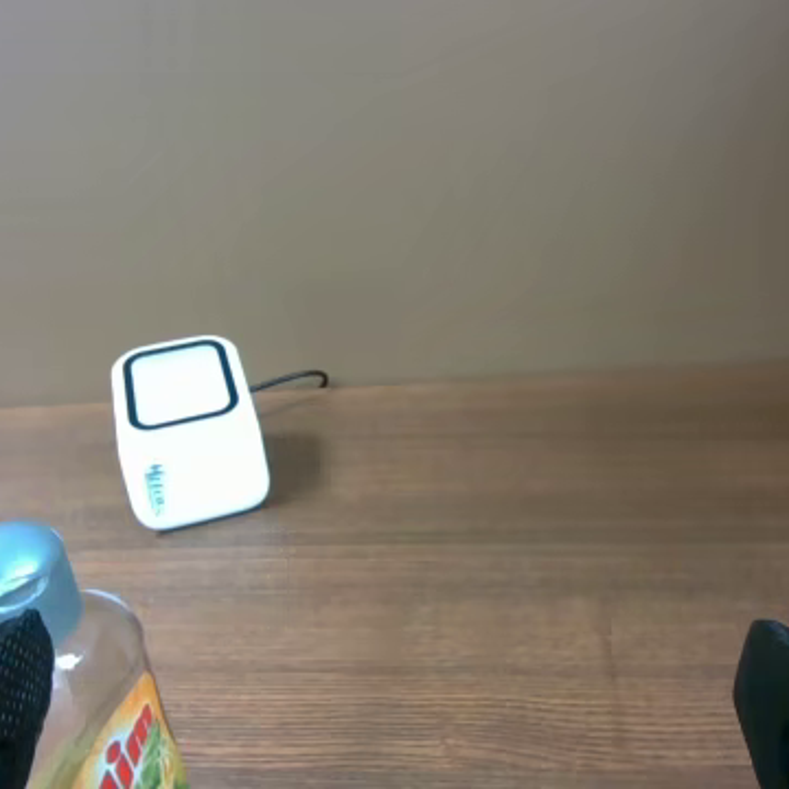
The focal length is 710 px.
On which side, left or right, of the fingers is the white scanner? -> left
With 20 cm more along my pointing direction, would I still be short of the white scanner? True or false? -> true
